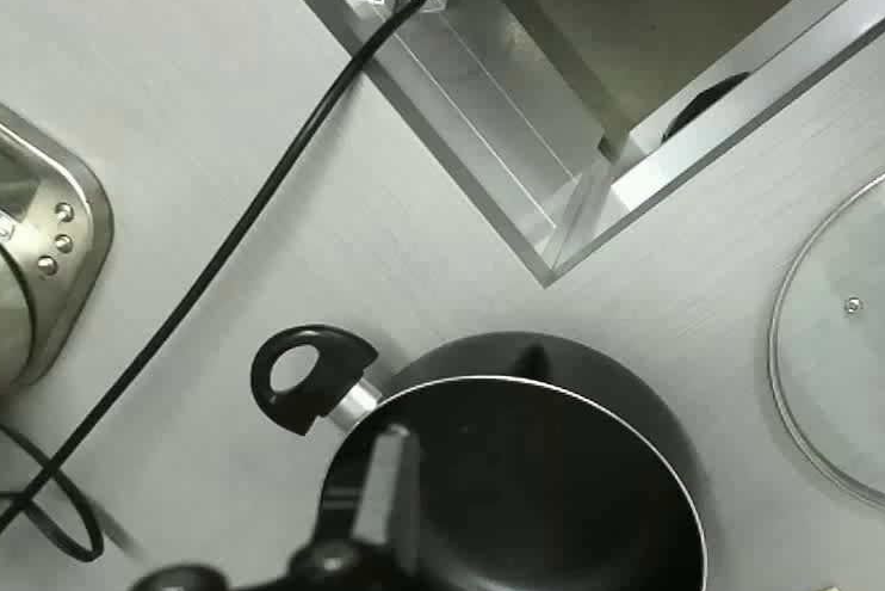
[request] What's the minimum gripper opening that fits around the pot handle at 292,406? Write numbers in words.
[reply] eight centimetres
